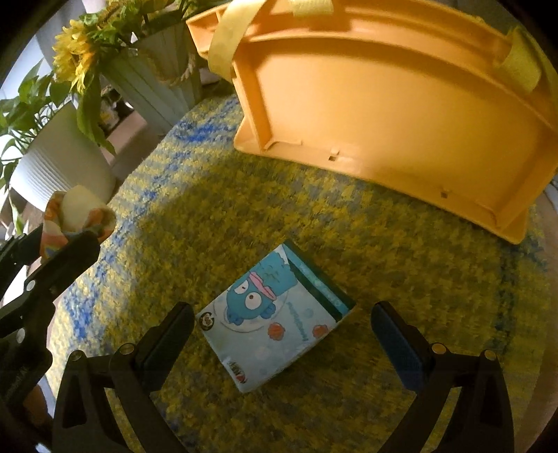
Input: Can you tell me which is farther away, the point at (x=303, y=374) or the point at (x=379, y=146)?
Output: The point at (x=379, y=146).
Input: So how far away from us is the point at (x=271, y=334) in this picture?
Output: 9.3 centimetres.
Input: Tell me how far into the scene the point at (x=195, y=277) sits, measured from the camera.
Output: 14.5 centimetres.
